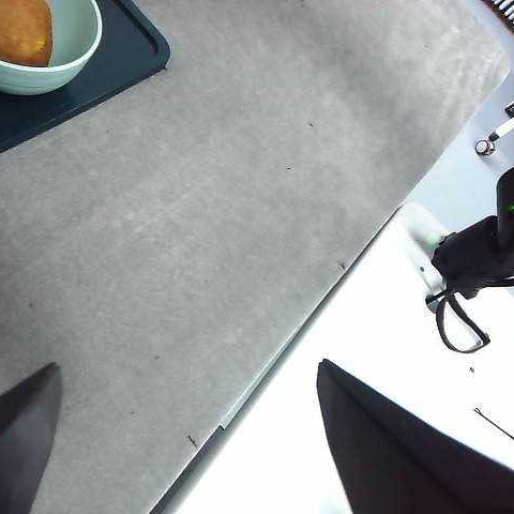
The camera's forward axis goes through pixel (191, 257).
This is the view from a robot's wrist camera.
Along the camera's axes (x right, y down, z forward), how many cm is the golden-brown fruit from the gripper's fingertips in x, in y, and in z? Make each value positive if it lies on that axis's positive side of the fingertips.
(-12.6, -18.9, 22.1)

